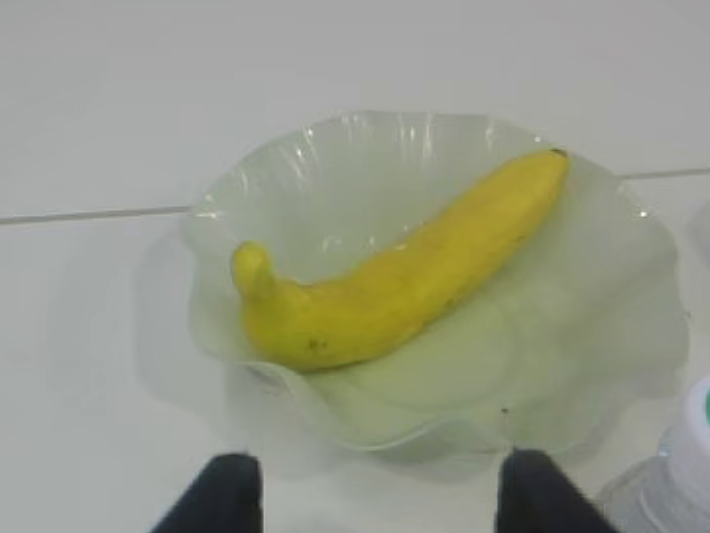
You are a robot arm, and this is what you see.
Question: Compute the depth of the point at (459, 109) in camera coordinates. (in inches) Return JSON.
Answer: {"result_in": 23.7}

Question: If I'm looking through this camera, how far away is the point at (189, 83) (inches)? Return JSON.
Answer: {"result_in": 24.1}

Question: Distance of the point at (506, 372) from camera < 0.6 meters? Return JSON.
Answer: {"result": true}

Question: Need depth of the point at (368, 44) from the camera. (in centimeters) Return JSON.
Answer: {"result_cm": 66.0}

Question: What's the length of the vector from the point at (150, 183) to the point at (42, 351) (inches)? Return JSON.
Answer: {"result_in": 5.1}

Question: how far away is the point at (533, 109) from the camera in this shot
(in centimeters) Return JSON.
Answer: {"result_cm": 61.0}

